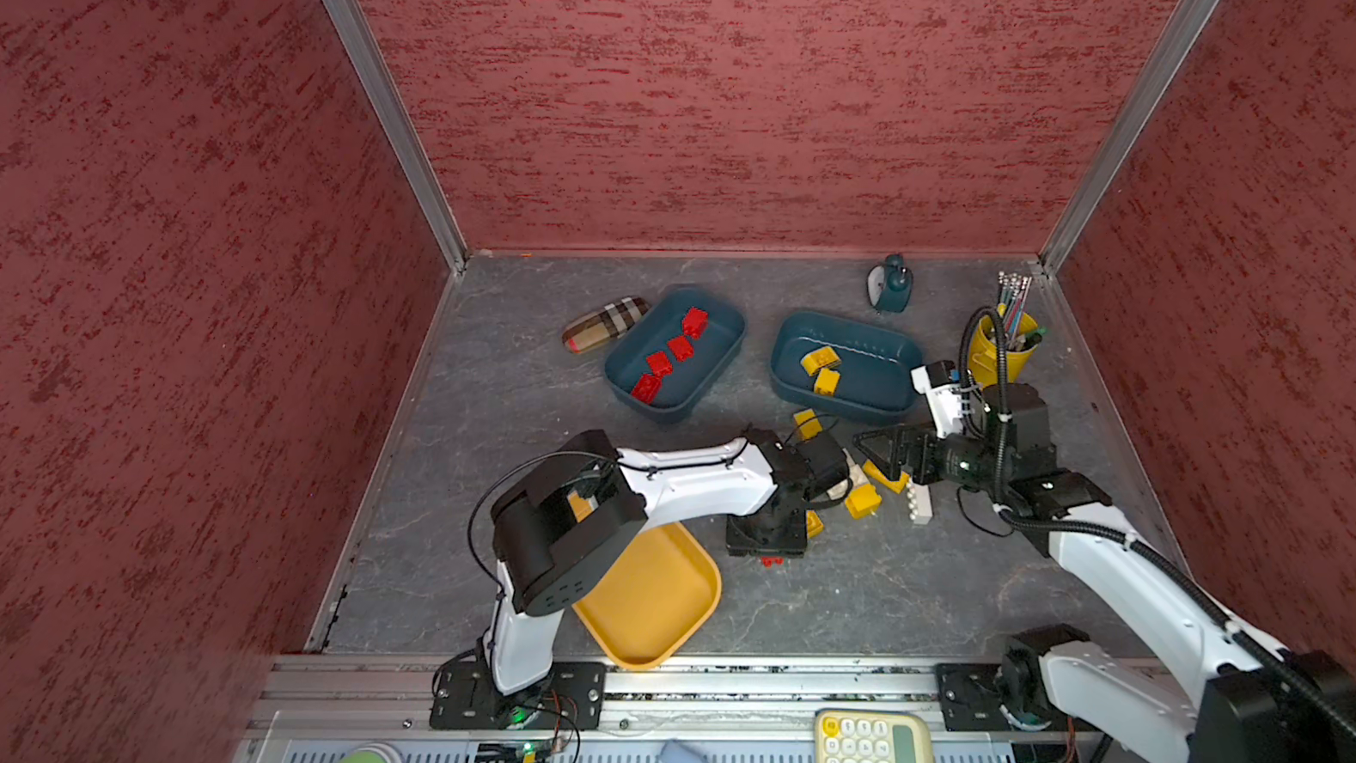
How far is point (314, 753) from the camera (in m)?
0.714
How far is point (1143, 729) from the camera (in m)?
0.524
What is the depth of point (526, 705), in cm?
65.5
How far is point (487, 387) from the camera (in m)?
1.050
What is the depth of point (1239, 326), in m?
0.825
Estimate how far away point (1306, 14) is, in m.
0.743
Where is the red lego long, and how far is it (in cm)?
(647, 385), 101.9 cm
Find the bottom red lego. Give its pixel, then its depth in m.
(695, 321), 1.107 m
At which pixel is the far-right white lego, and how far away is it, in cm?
(918, 496), 90.6 cm
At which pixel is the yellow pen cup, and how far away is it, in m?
(985, 350), 0.983 m
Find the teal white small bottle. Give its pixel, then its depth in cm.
(889, 284), 110.3 cm
